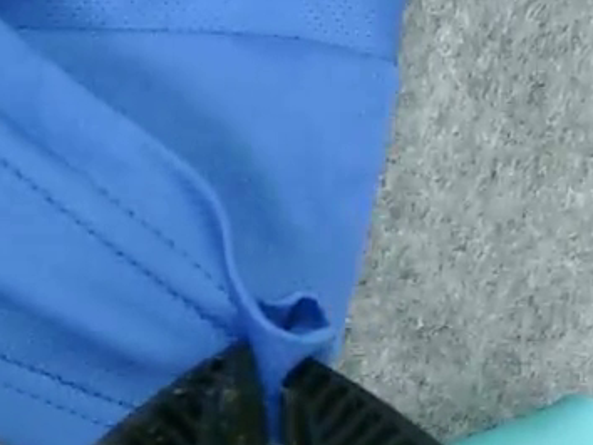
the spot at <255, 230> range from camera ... 17 centimeters.
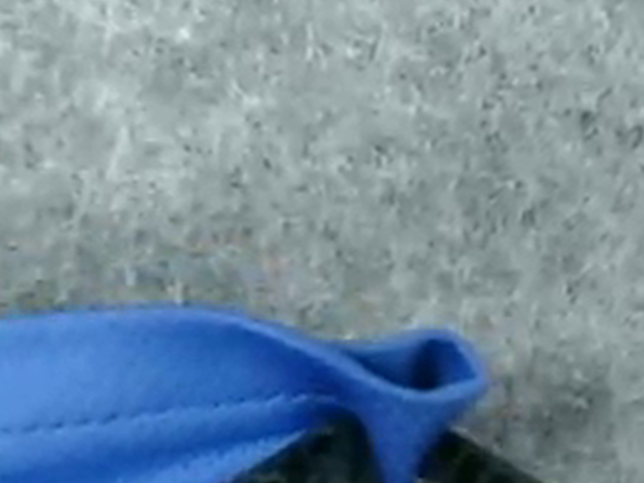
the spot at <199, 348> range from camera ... 13 centimeters.
